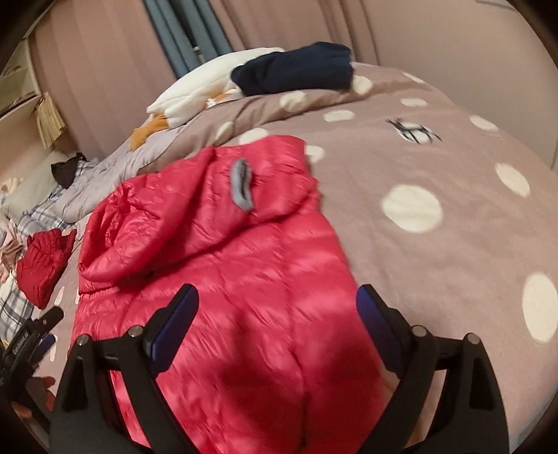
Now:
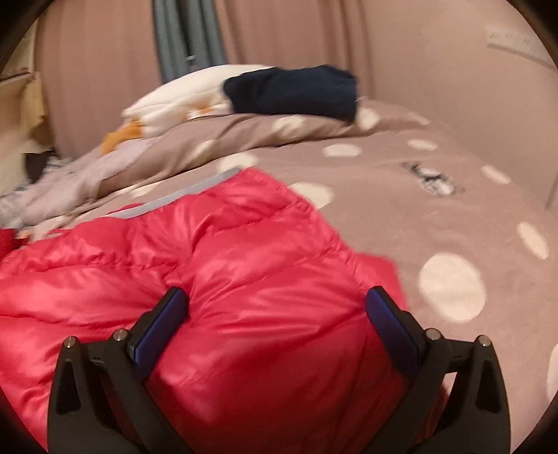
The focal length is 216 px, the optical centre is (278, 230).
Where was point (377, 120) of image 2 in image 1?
[371, 85]
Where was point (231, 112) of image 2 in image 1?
[242, 96]
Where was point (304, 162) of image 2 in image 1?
[307, 129]
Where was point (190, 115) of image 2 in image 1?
[209, 103]
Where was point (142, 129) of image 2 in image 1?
[168, 121]
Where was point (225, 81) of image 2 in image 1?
[232, 71]
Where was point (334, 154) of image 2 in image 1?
[331, 119]
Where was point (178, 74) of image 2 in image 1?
[189, 65]
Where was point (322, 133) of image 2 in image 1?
[323, 103]
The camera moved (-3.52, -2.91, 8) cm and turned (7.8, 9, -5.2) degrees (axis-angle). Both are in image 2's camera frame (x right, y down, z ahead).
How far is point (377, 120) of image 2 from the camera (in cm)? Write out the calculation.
In image 1: (371, 85)
Lens distortion: too large to triangulate
Depth by eye ≈ 41.3 cm
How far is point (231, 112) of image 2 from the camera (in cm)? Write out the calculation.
In image 1: (242, 96)
Lens distortion: too large to triangulate
Depth by eye ≈ 44.5 cm
